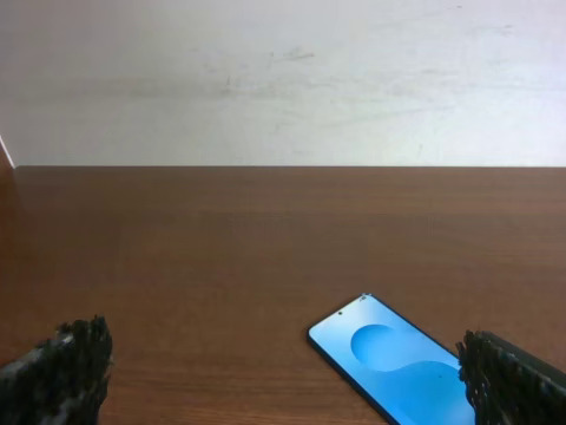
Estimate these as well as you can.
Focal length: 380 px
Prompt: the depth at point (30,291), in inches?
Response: 15.3

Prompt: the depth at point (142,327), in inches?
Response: 13.3

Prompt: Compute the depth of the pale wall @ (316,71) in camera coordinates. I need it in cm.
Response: 55.3

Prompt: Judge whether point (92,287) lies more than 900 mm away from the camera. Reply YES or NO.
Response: NO.

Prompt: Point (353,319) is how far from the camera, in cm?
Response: 32.9

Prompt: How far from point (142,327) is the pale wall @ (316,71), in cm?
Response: 41.1

